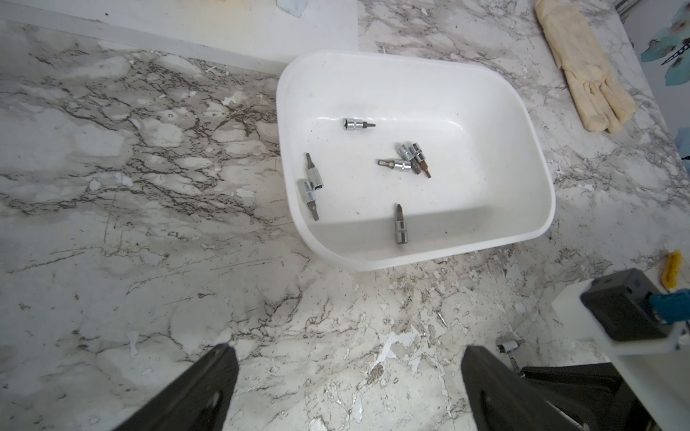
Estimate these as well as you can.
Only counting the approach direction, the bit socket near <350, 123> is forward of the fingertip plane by 0.198 meters.
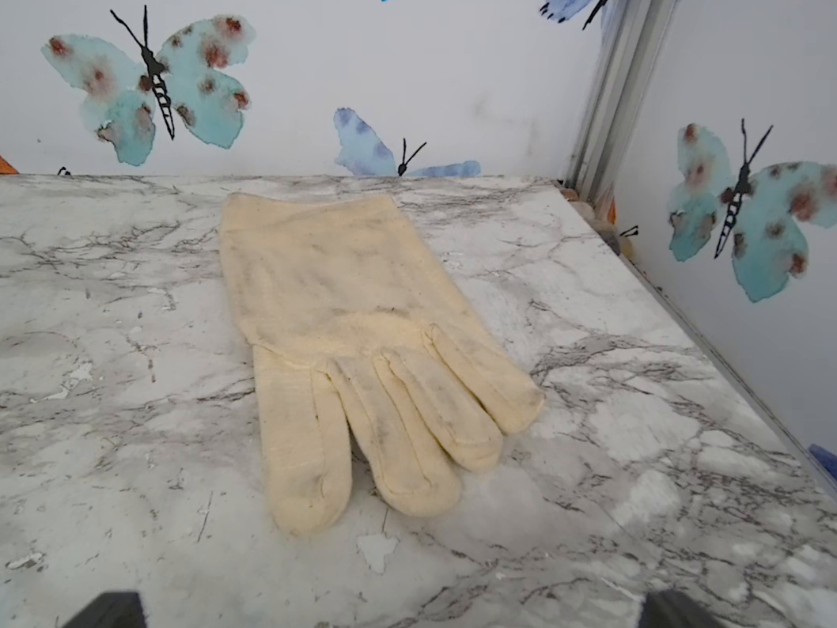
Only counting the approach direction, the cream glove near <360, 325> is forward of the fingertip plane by 0.187 meters.
